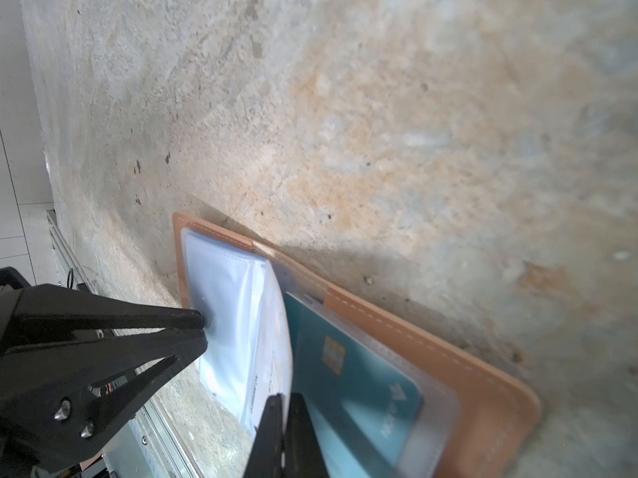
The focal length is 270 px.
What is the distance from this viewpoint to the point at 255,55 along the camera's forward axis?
4.24 inches

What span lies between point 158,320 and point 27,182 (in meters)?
0.56

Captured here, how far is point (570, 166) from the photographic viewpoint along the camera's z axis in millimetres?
64

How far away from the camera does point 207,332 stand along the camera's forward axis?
155 mm

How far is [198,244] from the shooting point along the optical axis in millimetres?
142

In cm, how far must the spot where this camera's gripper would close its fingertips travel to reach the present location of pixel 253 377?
4.7

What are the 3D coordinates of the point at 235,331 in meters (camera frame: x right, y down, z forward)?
(-0.045, 0.046, 0.137)

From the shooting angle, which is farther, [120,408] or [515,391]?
[120,408]

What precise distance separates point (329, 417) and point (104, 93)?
27.1 centimetres

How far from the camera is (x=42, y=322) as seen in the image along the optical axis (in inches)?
4.52

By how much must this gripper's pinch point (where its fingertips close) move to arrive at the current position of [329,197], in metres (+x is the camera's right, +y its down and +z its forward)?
(0.014, -0.069, 0.007)

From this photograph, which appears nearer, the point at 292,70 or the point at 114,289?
the point at 292,70

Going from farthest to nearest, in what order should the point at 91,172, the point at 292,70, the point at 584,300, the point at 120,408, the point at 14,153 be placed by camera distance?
the point at 14,153 → the point at 91,172 → the point at 120,408 → the point at 292,70 → the point at 584,300

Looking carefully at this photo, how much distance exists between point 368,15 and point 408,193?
0.159ft

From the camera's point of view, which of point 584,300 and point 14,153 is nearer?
point 584,300

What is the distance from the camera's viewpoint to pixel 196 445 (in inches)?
8.29

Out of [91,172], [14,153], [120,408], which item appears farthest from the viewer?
[14,153]

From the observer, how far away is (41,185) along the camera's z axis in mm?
455

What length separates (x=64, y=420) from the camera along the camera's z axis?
0.356 feet

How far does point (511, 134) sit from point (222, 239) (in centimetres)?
12.0

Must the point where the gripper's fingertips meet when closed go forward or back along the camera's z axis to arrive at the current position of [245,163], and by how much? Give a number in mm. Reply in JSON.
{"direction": "forward", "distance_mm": 29}

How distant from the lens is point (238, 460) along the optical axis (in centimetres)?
17.1

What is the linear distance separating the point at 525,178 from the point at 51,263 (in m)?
0.78

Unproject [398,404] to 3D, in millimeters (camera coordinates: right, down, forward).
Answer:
(23, 46, 82)

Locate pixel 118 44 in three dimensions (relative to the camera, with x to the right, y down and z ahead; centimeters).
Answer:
(-13.9, -12.6, 17.6)

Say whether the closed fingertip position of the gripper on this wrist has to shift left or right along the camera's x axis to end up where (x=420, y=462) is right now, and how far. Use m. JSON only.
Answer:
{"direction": "right", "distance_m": 0.040}
